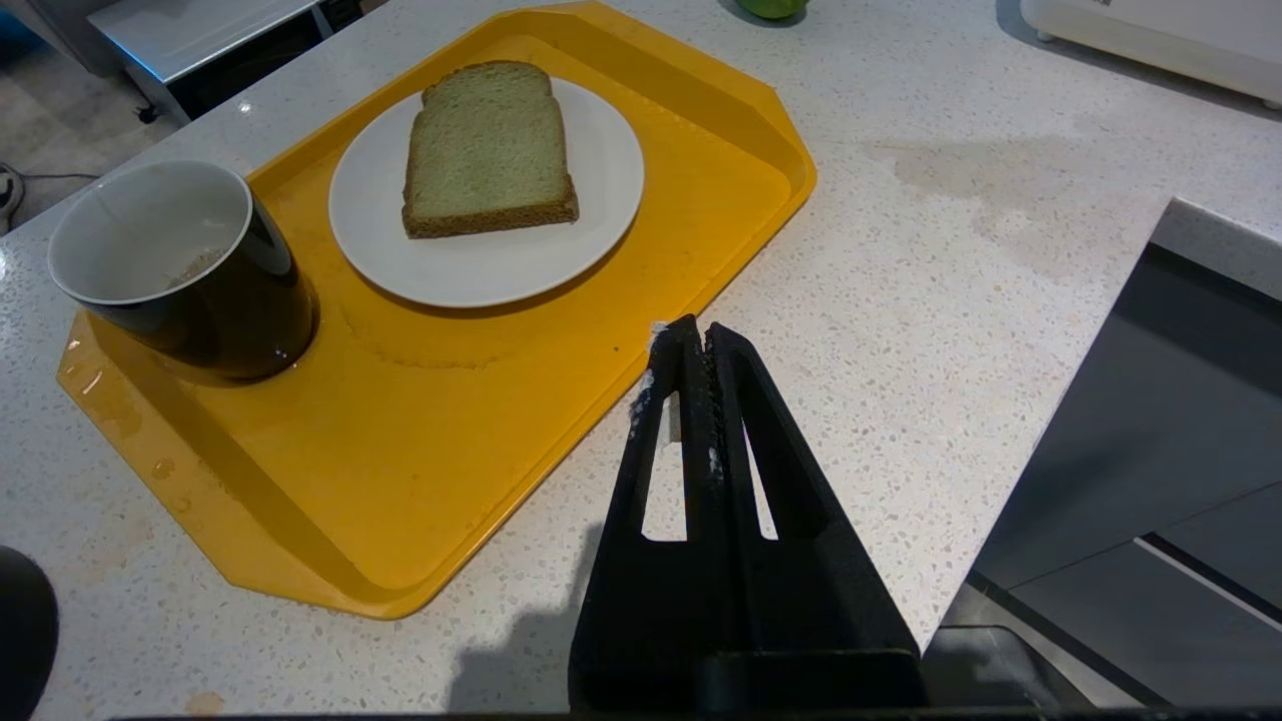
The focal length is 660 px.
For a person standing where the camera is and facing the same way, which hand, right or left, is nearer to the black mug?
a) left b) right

a

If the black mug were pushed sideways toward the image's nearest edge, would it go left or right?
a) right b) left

b

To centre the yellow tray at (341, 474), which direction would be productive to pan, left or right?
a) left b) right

a

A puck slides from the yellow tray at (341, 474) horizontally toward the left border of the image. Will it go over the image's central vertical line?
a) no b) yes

a

